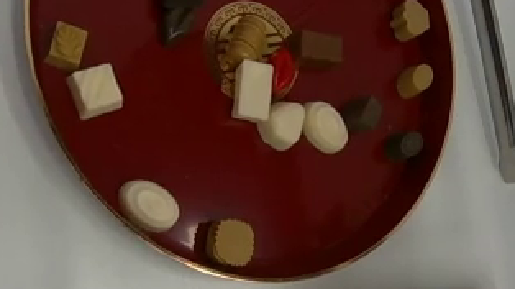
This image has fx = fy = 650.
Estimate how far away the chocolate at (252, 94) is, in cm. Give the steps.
True span ≈ 3.8 cm
Opposite edges: (250, 120), (255, 61)
Apparent span = √((255 − 250)² + (120 − 61)²) = 59 px
Distance from the camera = focal length × true span / apparent span = 650 × 3.8 / 59 = 41.9 cm
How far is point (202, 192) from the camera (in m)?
0.407
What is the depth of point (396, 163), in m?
0.461
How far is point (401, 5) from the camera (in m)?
0.459
